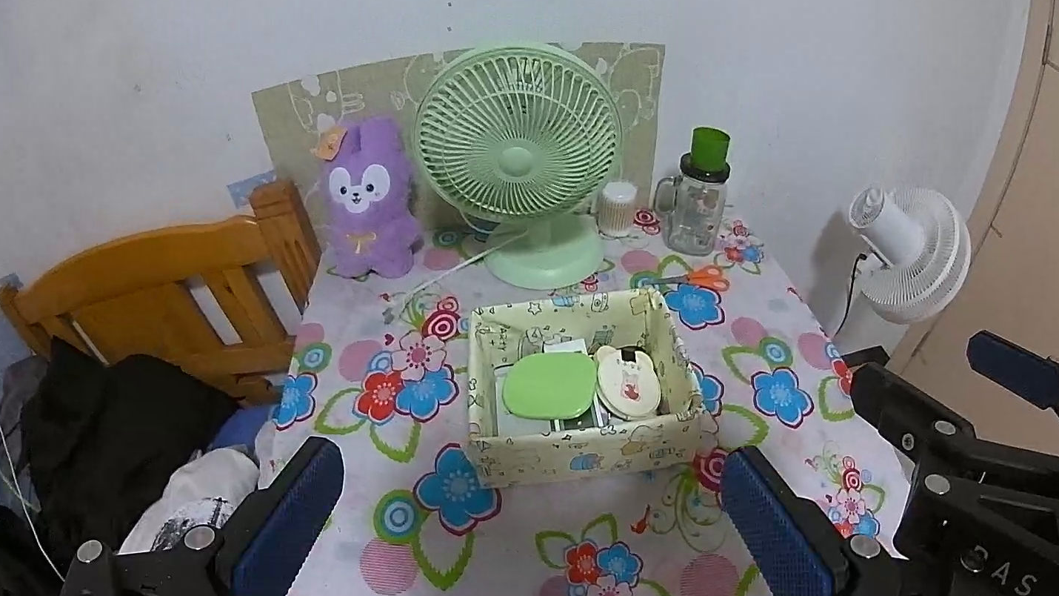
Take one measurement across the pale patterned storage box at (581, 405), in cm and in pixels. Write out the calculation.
Actual size ≈ 17.3 cm
Opposite edges: (568, 297), (590, 474)
Apparent size = √((590 − 568)² + (474 − 297)²) = 178 px
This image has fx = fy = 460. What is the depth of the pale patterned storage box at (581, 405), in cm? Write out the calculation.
Depth = focal length × actual size ÷ apparent size = 460 × 17.3 ÷ 178 = 44.7 cm
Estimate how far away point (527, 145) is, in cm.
41.6
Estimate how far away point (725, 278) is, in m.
0.610
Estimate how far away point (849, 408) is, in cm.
44.0
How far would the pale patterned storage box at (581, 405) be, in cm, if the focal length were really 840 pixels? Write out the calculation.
Depth = focal length × actual size ÷ apparent size = 840 × 17.3 ÷ 178 = 81.6 cm
